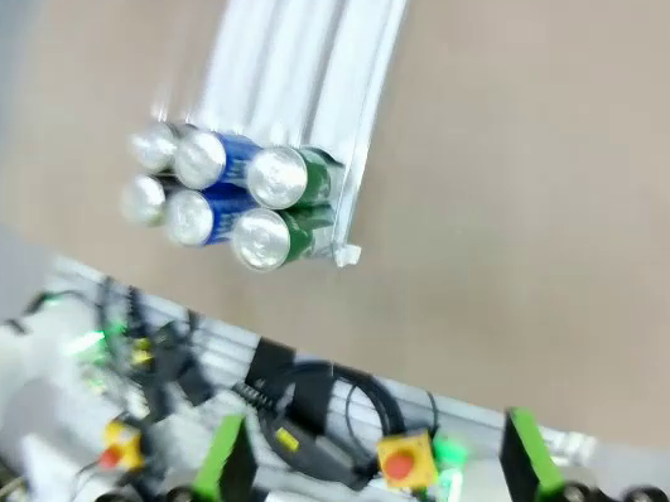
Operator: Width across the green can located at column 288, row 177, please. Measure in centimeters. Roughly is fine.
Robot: Somewhere near 5 centimeters.
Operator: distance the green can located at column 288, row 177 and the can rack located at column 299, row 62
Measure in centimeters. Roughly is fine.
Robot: Best guess: 20 centimeters.
